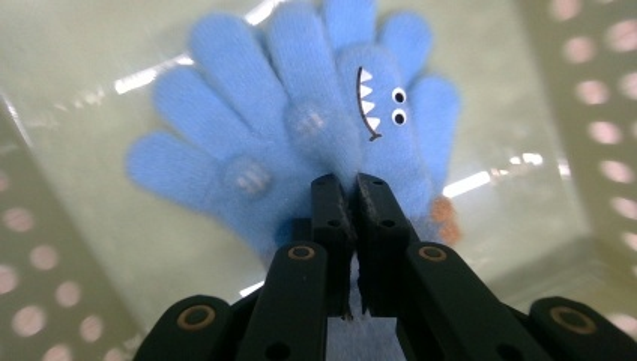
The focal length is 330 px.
What's the z-distance of the spot at (386, 220) from the camera?
Answer: around 3 inches
Of the two, the spot at (577, 21) and the spot at (513, 84), which one is farther back?
Answer: the spot at (513, 84)
depth of the spot at (472, 53) relative to the spot at (325, 151), how much more
Answer: around 1 inch
Need the closer of the spot at (308, 170) and the spot at (422, 300) to the camera.
Answer: the spot at (422, 300)
